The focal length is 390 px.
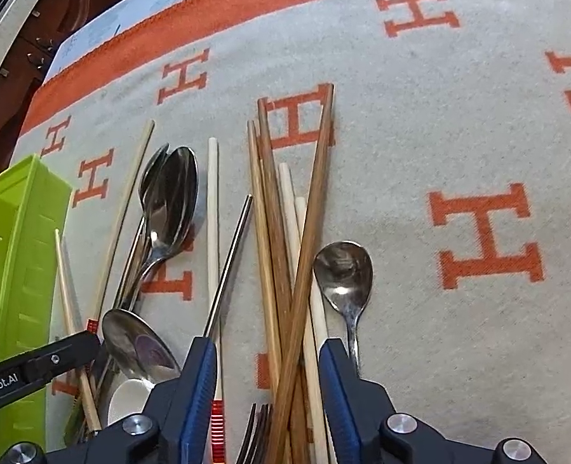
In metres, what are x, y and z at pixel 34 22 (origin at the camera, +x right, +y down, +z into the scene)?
(-0.397, -0.348, 0.468)

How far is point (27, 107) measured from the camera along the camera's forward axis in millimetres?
469

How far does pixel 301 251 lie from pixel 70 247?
19.7 centimetres

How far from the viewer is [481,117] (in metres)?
0.17

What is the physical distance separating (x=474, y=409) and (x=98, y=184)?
28.7cm

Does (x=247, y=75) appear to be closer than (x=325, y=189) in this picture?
No

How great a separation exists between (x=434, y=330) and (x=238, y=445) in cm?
10.6

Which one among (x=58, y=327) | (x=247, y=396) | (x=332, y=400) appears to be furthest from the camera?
(x=58, y=327)

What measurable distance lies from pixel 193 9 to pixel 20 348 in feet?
1.04

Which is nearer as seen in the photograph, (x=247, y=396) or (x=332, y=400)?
(x=332, y=400)

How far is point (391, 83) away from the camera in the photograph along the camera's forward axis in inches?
7.79

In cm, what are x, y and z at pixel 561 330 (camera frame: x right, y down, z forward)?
(11.4, 3.8, 12.7)

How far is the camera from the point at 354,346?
16.0 centimetres

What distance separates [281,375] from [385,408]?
86mm

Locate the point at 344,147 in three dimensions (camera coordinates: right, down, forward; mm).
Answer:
(31, -43, 198)

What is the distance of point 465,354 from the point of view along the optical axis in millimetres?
142

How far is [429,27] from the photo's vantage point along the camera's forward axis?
0.20 metres

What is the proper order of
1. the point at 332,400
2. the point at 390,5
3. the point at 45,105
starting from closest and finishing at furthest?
1. the point at 332,400
2. the point at 390,5
3. the point at 45,105

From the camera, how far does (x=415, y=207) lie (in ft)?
0.56

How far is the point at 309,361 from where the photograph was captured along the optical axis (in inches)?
6.50

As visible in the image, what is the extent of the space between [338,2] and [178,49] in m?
0.14

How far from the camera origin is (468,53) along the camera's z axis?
0.18 meters

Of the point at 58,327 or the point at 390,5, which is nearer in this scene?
the point at 390,5
